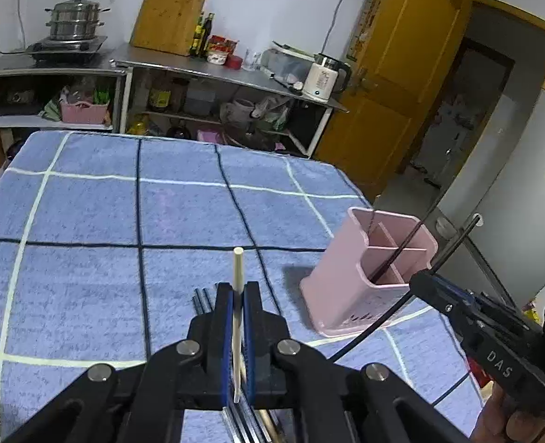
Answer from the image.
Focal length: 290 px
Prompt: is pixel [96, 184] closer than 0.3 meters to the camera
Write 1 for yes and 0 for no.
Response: 0

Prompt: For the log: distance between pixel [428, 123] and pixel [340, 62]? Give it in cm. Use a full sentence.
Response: The Euclidean distance from pixel [428, 123] to pixel [340, 62] measures 235.3 centimeters.

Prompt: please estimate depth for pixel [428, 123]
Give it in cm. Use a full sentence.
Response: The estimated depth of pixel [428, 123] from the camera is 296.6 centimeters.

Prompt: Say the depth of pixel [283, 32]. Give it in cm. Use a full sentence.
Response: Seen from the camera, pixel [283, 32] lies at a depth of 143.3 centimeters.

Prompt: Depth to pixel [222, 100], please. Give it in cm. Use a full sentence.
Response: Pixel [222, 100] has a depth from the camera of 154.7 centimeters.

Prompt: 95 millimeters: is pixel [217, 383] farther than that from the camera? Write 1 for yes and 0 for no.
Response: 0

